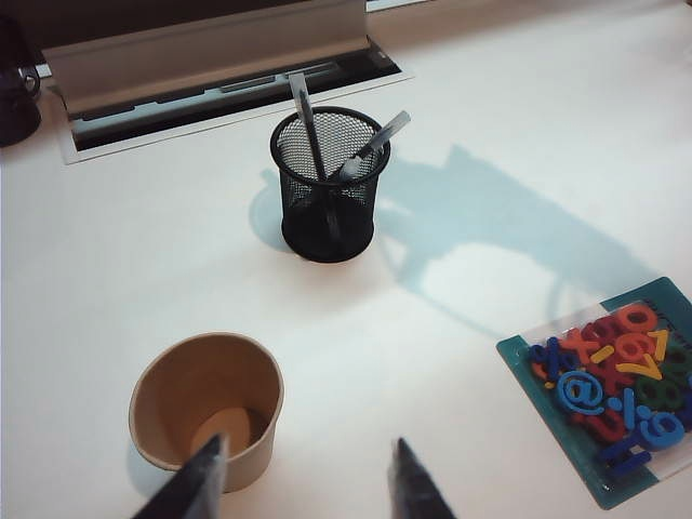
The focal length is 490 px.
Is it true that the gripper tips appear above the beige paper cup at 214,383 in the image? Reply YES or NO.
NO

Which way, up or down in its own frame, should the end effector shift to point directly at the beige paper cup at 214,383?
down

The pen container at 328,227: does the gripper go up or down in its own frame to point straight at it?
down

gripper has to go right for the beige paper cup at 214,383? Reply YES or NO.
NO

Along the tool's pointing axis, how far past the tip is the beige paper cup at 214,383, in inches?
6.5

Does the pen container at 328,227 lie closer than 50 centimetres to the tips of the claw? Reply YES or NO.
YES

